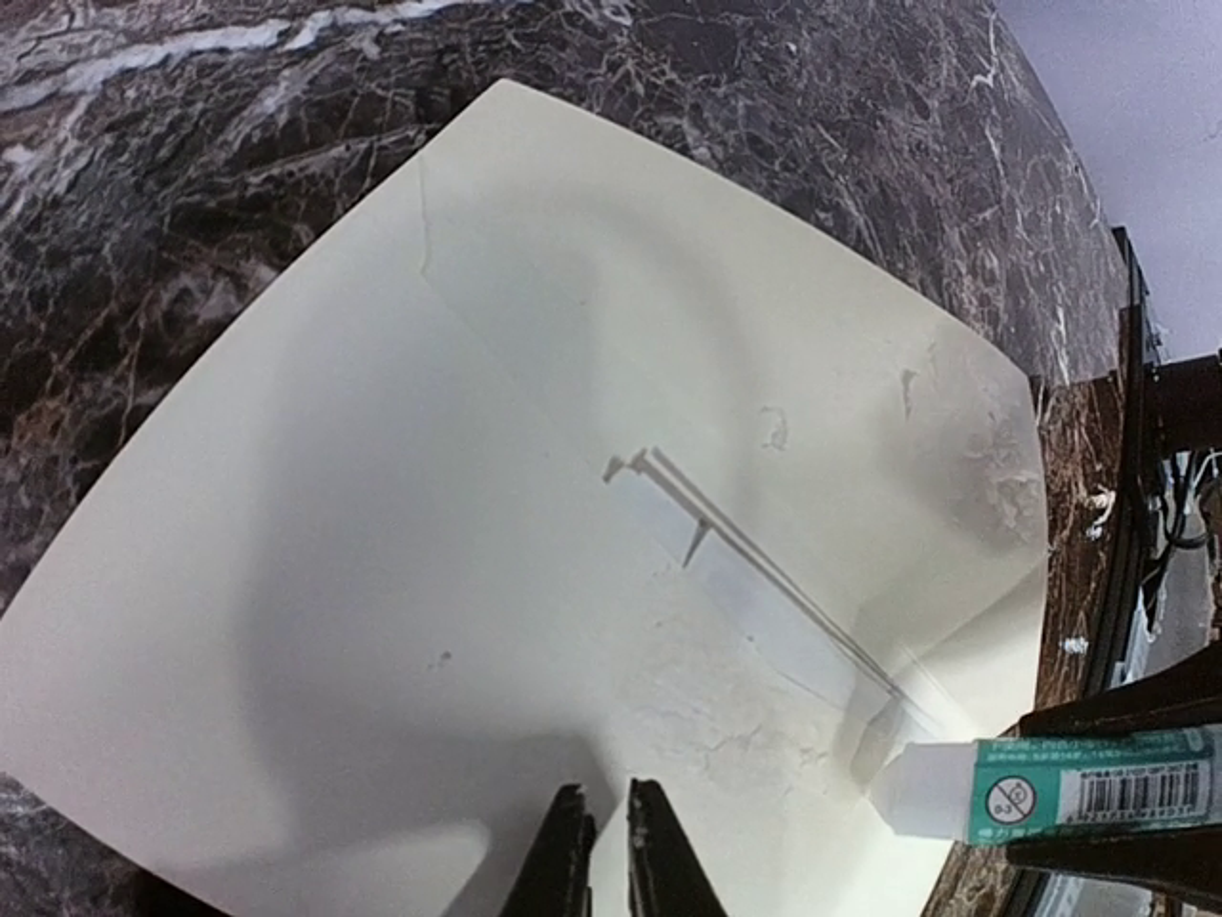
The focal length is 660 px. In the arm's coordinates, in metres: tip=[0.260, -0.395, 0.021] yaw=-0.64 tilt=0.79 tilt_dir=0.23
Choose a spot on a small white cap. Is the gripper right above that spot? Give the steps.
Small white cap: pixel (923, 791)
Going straight down, the gripper lands at: (593, 799)
Offset right in the image ≈ 0.062 m
Offset up in the image ≈ -0.010 m
Image right, in the arm's axes = (cos(yaw), sin(yaw)) = (cos(-0.64), sin(-0.64)) = (0.802, -0.597)
Image up, in the arm's axes = (-sin(yaw), cos(yaw)) = (0.597, 0.802)
Move = offset right · image right + offset up · image up = 0.062 · (0.802, -0.597) + (-0.010) · (0.597, 0.802) = (0.044, -0.045) m
Target = tip + move = (0.260, -0.395) + (0.044, -0.045) = (0.304, -0.440) m
Length of the move = √(0.044² + (-0.045)²) = 0.063 m
Lined up (within 0.02 m)? 0.063 ≥ 0.02, so no
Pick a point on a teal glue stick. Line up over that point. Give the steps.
Teal glue stick: pixel (990, 791)
Going straight down, the gripper lands at: (593, 799)
Offset right in the image ≈ 0.065 m
Offset up in the image ≈ -0.009 m
Image right, in the arm's axes = (cos(yaw), sin(yaw)) = (cos(-0.64), sin(-0.64)) = (0.802, -0.597)
Image up, in the arm's axes = (-sin(yaw), cos(yaw)) = (0.597, 0.802)
Move = offset right · image right + offset up · image up = 0.065 · (0.802, -0.597) + (-0.009) · (0.597, 0.802) = (0.047, -0.046) m
Target = tip + move = (0.260, -0.395) + (0.047, -0.046) = (0.307, -0.441) m
Length of the move = √(0.047² + (-0.046)²) = 0.066 m
Lined up before the move (within 0.02 m)? 0.066 ≥ 0.02, so no
